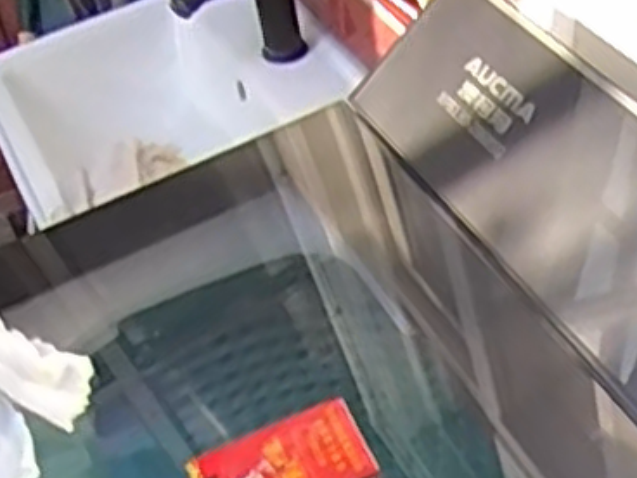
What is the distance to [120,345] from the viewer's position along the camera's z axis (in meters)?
0.805

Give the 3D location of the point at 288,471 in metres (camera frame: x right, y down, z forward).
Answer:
(-0.015, 0.117, 0.535)

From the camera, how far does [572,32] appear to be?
2.394 ft

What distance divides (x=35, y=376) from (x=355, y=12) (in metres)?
0.550

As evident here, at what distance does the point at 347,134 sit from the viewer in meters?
1.862

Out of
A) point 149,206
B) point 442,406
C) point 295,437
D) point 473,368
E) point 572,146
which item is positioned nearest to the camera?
point 295,437

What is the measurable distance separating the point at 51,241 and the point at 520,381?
128.0cm

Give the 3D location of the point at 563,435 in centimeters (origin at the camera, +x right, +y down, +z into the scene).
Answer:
(44.9, 36.1, 190.8)

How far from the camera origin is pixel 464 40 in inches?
29.11

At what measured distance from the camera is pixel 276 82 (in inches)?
46.67

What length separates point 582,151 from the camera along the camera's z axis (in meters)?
0.624

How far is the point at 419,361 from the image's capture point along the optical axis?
2.625 meters

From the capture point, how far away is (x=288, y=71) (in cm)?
118.0

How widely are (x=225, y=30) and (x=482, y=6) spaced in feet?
1.414

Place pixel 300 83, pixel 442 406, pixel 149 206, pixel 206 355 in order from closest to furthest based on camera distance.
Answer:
pixel 149 206 < pixel 206 355 < pixel 300 83 < pixel 442 406

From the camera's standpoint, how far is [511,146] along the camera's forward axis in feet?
2.211

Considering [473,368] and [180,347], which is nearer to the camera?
[180,347]

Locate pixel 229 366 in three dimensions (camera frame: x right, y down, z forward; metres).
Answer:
(-0.072, 0.104, 0.877)

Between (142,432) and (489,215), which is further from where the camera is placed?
(142,432)

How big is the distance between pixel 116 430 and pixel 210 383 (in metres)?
0.083

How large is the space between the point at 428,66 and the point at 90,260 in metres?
0.274

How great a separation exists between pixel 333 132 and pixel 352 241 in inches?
15.86
